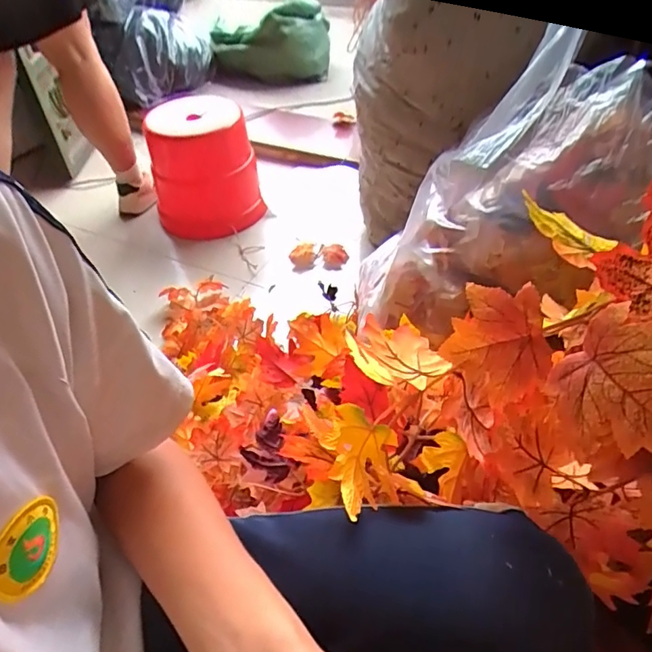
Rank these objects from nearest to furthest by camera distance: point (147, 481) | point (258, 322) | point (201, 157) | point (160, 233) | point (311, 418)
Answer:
point (147, 481)
point (311, 418)
point (258, 322)
point (201, 157)
point (160, 233)

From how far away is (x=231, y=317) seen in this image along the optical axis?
118.2cm

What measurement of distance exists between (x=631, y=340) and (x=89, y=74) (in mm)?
1481

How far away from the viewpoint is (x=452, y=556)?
0.310 metres

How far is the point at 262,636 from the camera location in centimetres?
27.7

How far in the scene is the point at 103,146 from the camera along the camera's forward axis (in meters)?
1.491

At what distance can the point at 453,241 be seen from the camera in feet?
2.470

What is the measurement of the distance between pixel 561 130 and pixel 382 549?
58.2 centimetres

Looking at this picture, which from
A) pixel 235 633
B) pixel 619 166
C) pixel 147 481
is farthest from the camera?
pixel 619 166

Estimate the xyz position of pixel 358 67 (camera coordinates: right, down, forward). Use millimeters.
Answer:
(84, -664, 1332)

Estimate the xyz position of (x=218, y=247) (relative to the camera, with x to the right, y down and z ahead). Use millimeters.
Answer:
(-322, -237, 1555)

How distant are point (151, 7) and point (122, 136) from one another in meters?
1.190

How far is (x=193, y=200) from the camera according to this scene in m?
1.511

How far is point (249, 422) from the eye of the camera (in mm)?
820

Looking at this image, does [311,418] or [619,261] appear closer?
[619,261]

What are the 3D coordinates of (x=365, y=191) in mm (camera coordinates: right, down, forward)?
(118, -402, 1544)

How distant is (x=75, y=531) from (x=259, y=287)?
3.561 ft

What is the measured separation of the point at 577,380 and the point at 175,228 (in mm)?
1493

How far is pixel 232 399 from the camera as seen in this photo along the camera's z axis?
1025 mm

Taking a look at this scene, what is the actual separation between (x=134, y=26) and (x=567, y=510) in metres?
2.487

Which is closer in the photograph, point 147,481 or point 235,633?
point 235,633

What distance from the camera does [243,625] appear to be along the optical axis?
0.934ft

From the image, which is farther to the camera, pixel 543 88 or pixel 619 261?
pixel 543 88
